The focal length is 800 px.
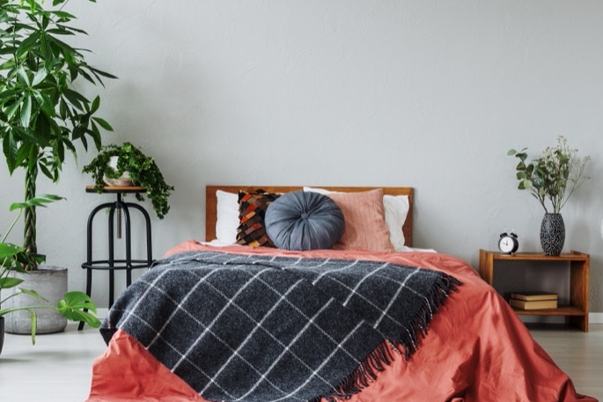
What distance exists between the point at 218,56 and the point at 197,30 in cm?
21

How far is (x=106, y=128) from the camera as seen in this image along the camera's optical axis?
14.6 feet

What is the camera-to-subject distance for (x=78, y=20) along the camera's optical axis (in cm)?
486

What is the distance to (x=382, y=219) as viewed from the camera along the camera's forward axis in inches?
179

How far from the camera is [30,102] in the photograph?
161 inches

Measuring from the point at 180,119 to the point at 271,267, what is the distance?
1.92 meters

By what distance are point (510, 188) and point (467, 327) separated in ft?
6.63

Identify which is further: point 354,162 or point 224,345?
point 354,162

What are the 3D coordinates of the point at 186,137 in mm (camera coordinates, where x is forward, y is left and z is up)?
(4907, 707, 385)

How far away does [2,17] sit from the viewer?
4256mm

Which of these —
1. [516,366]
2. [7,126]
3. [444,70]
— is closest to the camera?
[516,366]

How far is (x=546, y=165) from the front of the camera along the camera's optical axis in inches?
188

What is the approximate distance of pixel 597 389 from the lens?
332 centimetres

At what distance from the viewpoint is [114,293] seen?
4867 millimetres

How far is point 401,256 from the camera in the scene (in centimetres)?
384

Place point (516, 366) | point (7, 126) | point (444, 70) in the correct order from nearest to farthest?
point (516, 366) < point (7, 126) < point (444, 70)

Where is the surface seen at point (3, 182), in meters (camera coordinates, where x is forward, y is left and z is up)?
(4.88, 1.82, 0.12)

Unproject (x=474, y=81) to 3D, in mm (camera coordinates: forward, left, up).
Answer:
(4936, -1049, 726)

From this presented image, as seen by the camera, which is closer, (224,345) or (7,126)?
(224,345)

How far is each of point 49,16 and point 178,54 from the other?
80cm

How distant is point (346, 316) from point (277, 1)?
248 centimetres

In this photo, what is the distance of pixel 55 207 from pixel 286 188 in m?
1.42
